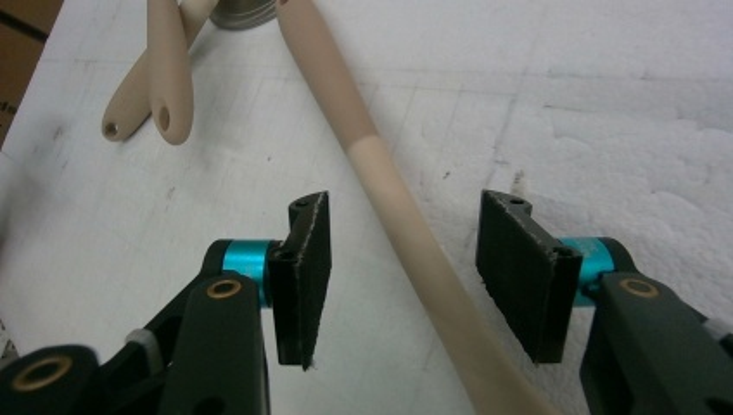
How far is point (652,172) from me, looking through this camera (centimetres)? 10.0cm.
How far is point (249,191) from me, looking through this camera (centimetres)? 18.7cm.
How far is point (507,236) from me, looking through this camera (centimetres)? 8.4cm.
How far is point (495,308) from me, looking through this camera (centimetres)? 10.6cm.
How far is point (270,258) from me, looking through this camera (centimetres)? 7.5cm.
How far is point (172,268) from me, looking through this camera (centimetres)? 20.7cm.
